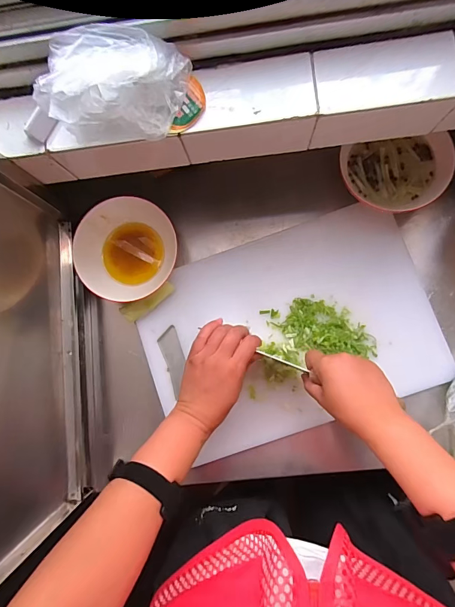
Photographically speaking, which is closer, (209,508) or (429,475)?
(429,475)

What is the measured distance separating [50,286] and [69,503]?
317 millimetres

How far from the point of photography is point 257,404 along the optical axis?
554 mm

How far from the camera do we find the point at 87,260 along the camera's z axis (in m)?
0.56

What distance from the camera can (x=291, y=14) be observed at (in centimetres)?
37.4

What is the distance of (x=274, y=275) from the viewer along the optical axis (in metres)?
0.58

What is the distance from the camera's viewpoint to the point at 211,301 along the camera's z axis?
569 mm

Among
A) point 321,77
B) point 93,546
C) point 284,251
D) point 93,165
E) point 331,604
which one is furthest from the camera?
point 284,251

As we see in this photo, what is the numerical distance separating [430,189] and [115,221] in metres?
0.47

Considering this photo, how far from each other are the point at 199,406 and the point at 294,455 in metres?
0.21

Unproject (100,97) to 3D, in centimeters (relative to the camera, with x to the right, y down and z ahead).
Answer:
(-11.5, -18.7, 33.8)

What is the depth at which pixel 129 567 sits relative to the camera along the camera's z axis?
0.33m

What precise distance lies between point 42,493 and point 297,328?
41.6 cm

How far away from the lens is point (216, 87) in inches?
16.00

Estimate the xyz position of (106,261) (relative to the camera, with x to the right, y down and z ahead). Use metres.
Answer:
(-0.190, -0.065, 0.581)

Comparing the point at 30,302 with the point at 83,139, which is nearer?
the point at 83,139

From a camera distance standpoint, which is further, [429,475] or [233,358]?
[233,358]

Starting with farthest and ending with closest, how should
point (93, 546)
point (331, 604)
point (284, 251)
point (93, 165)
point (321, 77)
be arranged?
point (284, 251) → point (93, 165) → point (321, 77) → point (93, 546) → point (331, 604)

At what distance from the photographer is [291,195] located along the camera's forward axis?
2.073 feet

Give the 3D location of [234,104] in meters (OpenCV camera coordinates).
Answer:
(0.008, -0.217, 0.404)

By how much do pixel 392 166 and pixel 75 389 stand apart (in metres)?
0.57

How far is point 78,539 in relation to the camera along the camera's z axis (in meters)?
0.32
